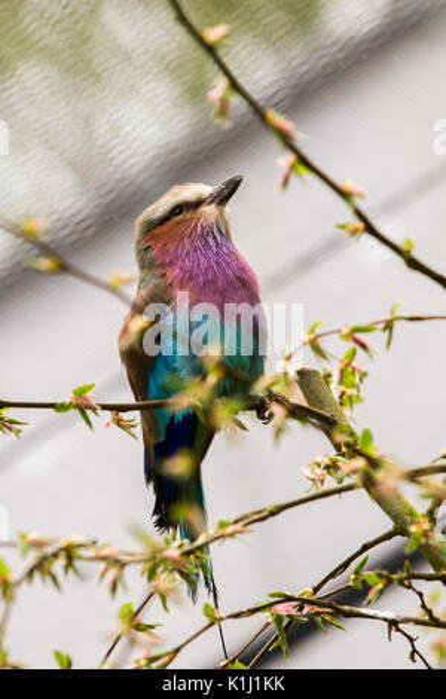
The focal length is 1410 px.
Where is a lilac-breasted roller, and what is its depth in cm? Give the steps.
Pixel: (205, 278)
Edges: (196, 186), (208, 588)
Apparent size = √((208 − 196)² + (588 − 186)²) = 402 px
Real size ≈ 29.0 cm
Depth = focal length × real size / apparent size = 1410 × 29.0 / 402 = 101.7 cm
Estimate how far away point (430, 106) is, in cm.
134.2
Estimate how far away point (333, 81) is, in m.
1.36
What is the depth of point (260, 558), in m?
1.33
